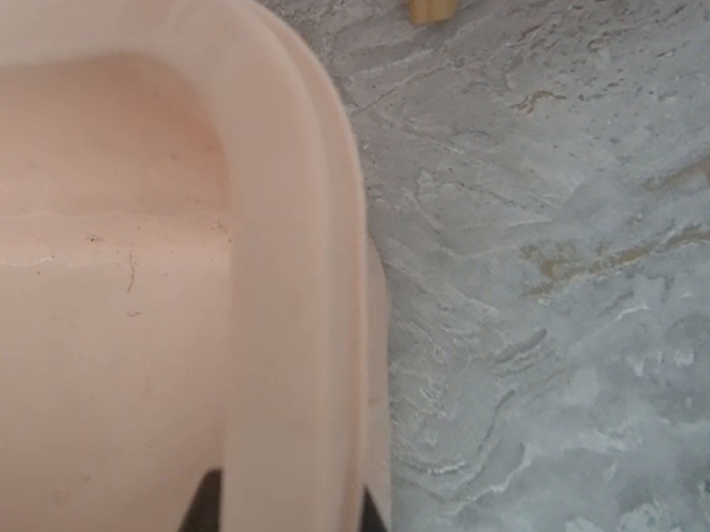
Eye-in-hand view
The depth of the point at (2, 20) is 0.087 m.
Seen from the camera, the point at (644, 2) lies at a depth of 0.201 m.
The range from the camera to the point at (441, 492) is 0.214 m.
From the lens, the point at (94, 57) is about 0.082 m away.
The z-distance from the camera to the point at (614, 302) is 0.202 m.
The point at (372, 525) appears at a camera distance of 0.085 m.
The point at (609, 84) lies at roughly 0.204 m from the camera.
